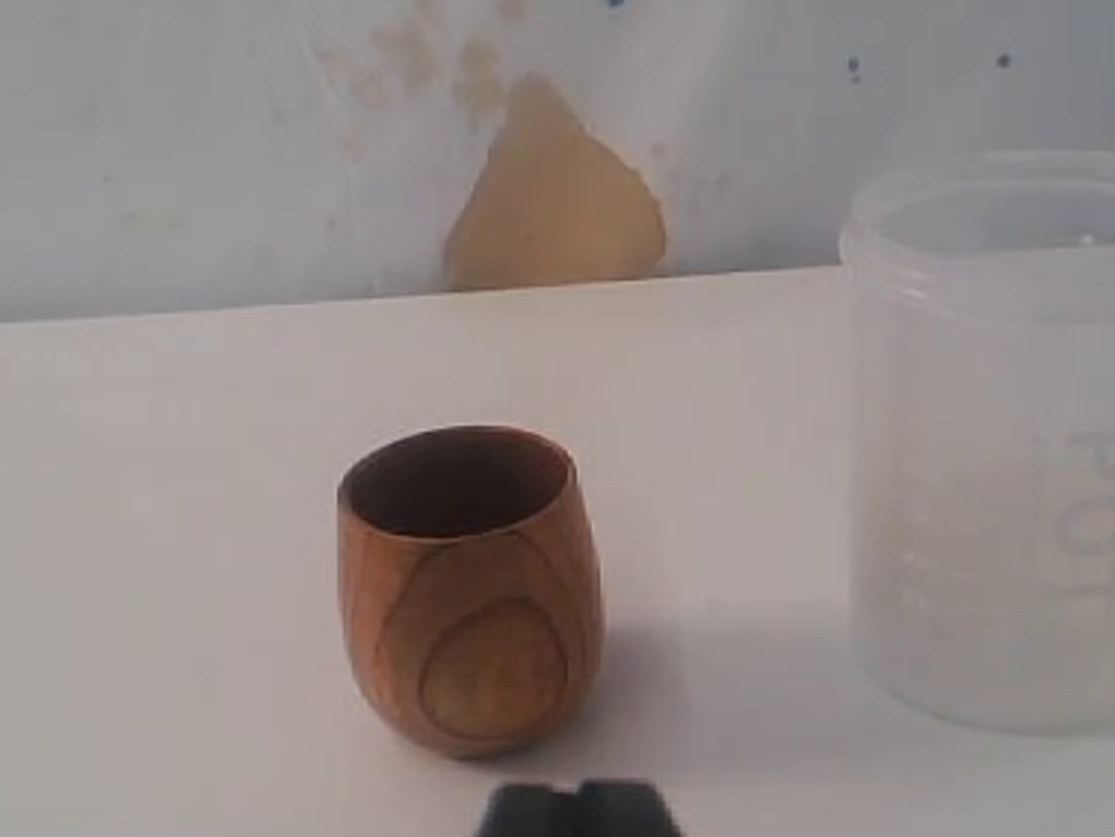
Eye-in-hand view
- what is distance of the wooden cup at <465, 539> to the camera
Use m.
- Roughly 0.369 m.
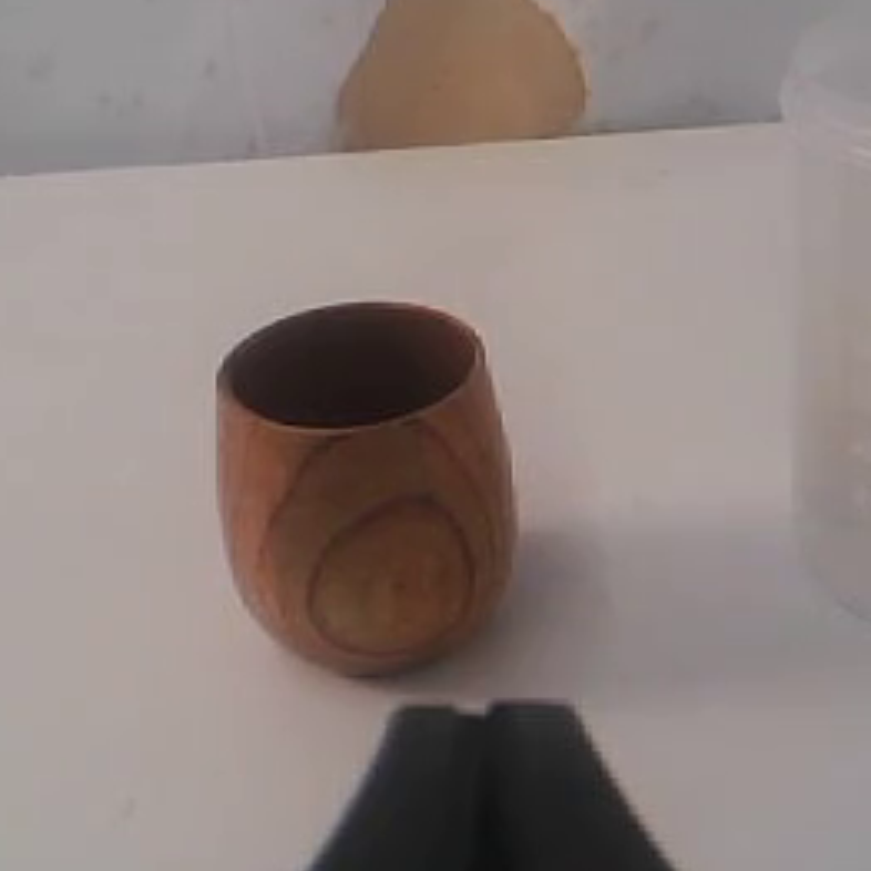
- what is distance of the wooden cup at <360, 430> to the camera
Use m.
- Roughly 0.369 m.
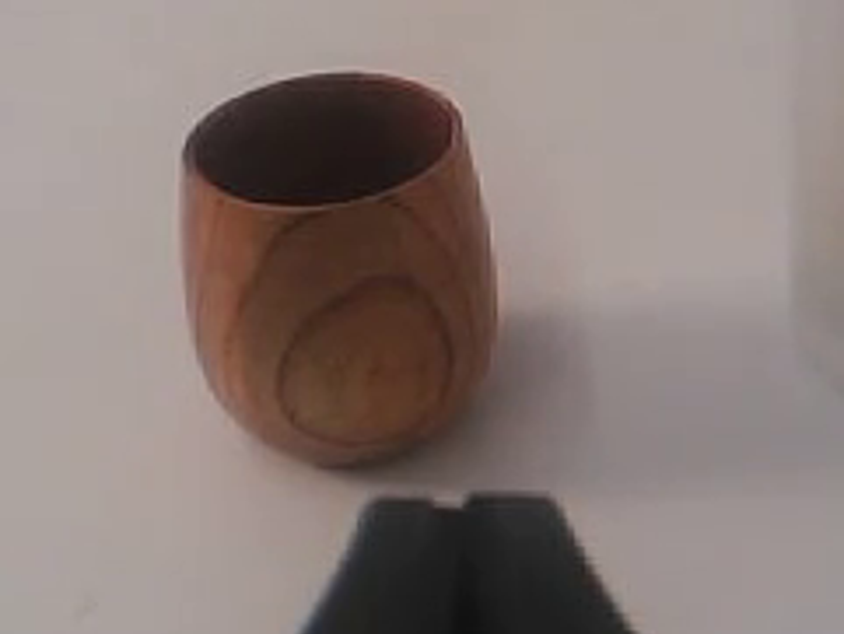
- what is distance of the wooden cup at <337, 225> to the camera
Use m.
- Roughly 0.370 m.
